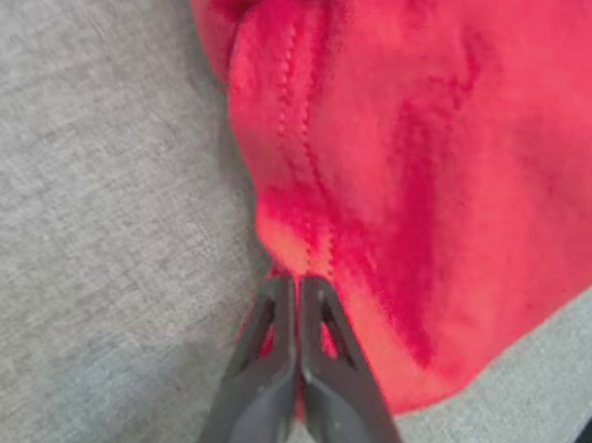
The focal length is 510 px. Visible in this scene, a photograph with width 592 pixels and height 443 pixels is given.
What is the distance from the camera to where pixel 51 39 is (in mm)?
122

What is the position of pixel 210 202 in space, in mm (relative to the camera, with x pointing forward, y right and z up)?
(128, -21, 4)

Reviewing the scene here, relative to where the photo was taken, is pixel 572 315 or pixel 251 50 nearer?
pixel 251 50

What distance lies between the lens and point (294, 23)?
0.386 feet

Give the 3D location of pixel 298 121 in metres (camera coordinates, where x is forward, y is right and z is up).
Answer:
(0.117, 0.000, 0.022)

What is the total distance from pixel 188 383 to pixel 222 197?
0.150 feet

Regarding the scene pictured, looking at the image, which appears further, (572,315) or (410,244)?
(572,315)

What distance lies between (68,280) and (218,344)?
0.036 metres

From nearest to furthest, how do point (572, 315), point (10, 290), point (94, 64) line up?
point (10, 290) → point (94, 64) → point (572, 315)

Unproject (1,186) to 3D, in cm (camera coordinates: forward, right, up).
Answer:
(10.9, -6.2, 0.7)

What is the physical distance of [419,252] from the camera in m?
0.115

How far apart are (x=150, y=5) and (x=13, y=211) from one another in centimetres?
6.3

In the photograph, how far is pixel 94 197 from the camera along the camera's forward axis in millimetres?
116

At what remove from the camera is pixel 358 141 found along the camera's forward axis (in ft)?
0.379

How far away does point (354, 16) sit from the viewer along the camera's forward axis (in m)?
0.112

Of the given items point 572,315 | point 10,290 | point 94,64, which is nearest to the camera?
point 10,290

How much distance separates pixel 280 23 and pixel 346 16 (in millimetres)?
15

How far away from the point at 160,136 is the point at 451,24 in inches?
2.80

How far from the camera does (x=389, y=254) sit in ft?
0.387

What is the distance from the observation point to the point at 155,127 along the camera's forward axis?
127 millimetres

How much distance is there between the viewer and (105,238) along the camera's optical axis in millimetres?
115

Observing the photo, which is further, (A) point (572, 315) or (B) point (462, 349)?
(A) point (572, 315)
